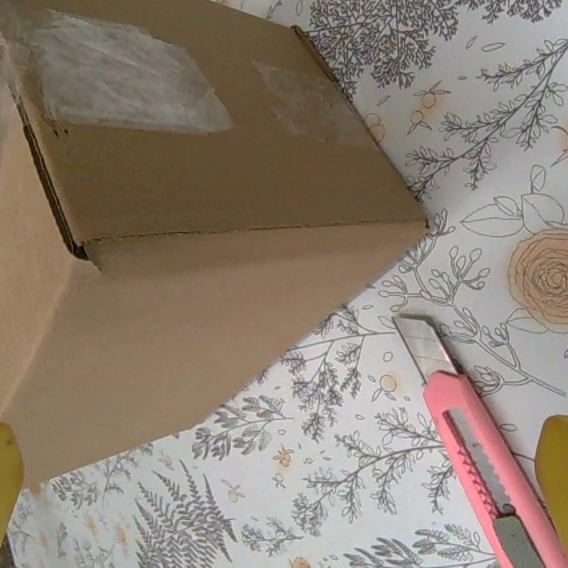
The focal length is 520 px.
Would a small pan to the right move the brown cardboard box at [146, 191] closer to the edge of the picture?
yes
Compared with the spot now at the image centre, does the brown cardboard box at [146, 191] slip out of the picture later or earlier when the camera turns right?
earlier
